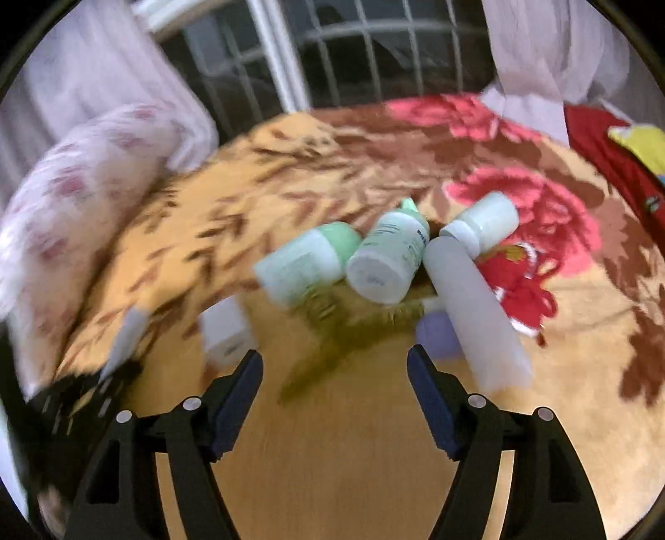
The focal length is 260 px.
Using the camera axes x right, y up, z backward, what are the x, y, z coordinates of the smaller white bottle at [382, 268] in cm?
[3.1, 1.2, -16.7]
